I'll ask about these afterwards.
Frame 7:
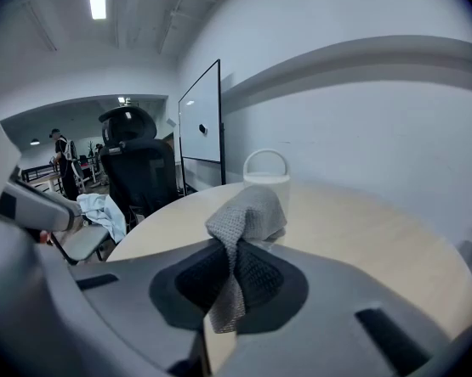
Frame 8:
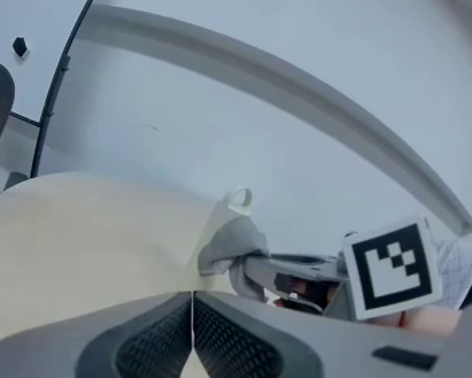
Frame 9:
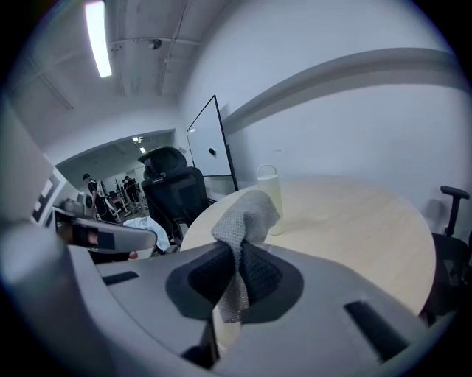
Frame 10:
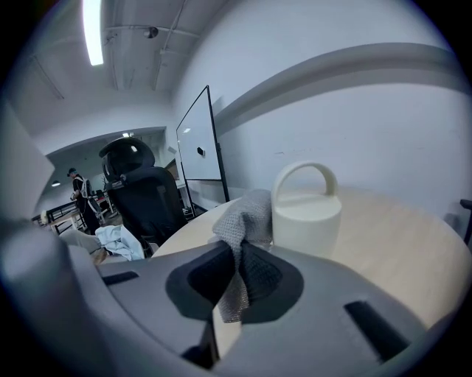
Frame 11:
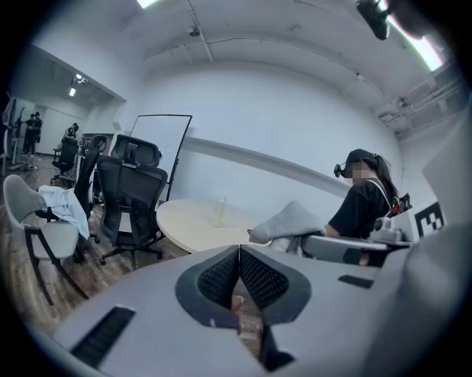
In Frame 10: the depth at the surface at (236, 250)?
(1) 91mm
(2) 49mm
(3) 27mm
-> (1)
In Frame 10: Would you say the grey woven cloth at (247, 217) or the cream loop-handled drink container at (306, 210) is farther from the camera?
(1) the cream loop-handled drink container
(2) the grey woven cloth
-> (2)
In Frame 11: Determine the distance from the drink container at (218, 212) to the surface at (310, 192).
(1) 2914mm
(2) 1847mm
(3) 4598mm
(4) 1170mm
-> (4)
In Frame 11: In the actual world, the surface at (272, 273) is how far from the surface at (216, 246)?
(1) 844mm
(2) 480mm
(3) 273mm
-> (2)
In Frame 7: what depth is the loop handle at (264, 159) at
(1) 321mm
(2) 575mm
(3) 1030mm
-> (3)
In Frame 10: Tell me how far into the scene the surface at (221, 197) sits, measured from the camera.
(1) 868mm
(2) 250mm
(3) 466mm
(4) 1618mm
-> (4)
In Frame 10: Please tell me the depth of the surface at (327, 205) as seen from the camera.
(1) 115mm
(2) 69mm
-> (2)
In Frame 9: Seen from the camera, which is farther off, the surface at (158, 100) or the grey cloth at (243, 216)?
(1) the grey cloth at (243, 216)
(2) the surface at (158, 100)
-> (2)
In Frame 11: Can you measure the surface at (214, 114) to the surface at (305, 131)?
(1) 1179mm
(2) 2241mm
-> (1)
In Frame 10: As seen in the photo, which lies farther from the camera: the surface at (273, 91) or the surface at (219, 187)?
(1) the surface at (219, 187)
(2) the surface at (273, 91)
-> (1)
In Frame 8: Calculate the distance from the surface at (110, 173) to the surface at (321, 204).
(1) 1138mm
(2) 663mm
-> (1)
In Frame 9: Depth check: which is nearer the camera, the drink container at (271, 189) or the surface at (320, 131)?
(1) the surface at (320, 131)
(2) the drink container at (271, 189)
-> (2)
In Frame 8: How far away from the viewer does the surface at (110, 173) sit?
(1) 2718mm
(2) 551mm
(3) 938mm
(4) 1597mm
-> (3)
